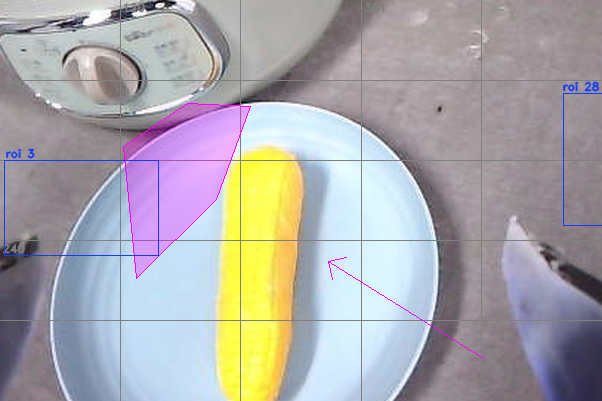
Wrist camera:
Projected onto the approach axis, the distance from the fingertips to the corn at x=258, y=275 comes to 152 mm.
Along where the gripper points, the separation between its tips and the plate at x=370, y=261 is 174 mm.
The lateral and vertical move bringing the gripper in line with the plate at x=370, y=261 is 46 mm right and 114 mm down.
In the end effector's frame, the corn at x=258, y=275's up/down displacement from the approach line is 107 mm down.
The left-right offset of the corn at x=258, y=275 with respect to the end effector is 10 mm left.
